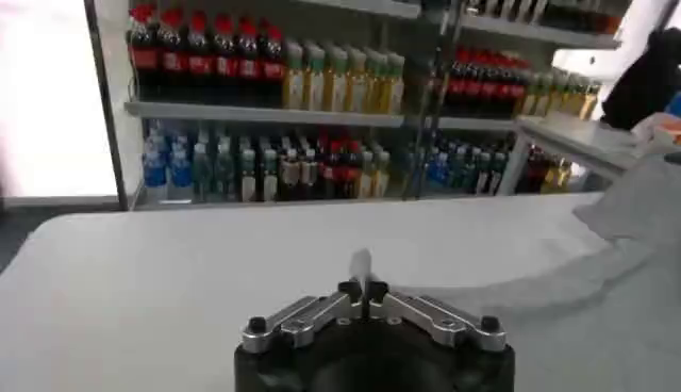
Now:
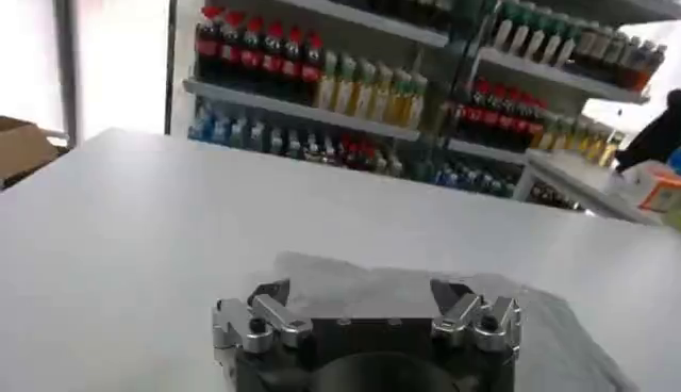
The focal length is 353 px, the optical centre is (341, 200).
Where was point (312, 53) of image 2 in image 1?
[273, 47]
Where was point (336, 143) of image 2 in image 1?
[314, 142]
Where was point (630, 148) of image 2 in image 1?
[611, 97]
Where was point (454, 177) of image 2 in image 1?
[444, 157]
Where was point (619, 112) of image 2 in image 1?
[592, 60]
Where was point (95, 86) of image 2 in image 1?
[10, 121]
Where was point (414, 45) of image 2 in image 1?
[375, 19]
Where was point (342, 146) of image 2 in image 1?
[320, 144]
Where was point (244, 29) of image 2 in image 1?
[186, 29]
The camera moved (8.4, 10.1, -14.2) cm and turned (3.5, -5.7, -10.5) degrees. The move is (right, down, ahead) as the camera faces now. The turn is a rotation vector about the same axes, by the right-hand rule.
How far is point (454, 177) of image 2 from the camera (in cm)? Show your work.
In image 1: (444, 157)
Lens distortion: small
Without the rotation = (444, 157) rotated by (-3.5, 5.7, 10.5) degrees = (487, 201)
Shift in x = 487 - 454 = 33 px
Pixels from centre = 487 - 341 = 146 px
Depth = (focal length * move right - pixels from centre * move ahead) / shift = (353 * 8.4 - 146 * (-14.2)) / 33 = (2965.2 - (-2073.2)) / 33 = 5038.4 / 33 = 152.7 cm
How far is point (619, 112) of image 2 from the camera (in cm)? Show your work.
In image 1: (592, 60)
Lens distortion: small
Without the rotation = (592, 60) rotated by (-3.5, 5.7, 10.5) degrees = (665, 128)
Shift in x = 665 - 619 = 46 px
Pixels from centre = 665 - 341 = 324 px
Depth = (focal length * move right - pixels from centre * move ahead) / shift = (353 * 8.4 - 324 * (-14.2)) / 46 = (2965.2 - (-4600.8)) / 46 = 7566 / 46 = 164.5 cm
